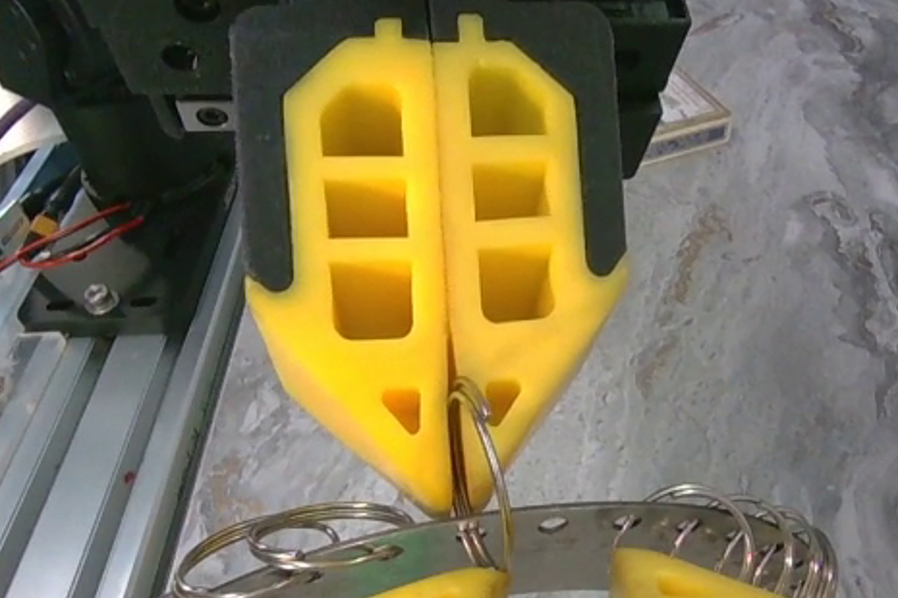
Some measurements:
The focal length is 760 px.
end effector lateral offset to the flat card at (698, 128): Right: 8 centimeters
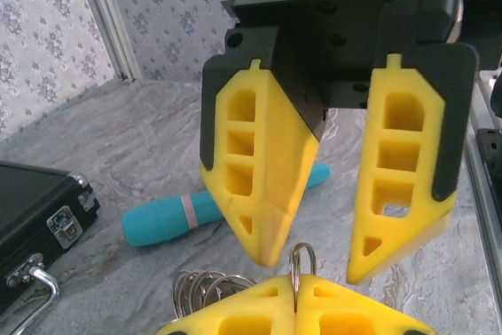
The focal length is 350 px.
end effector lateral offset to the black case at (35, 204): Left: 25 centimeters
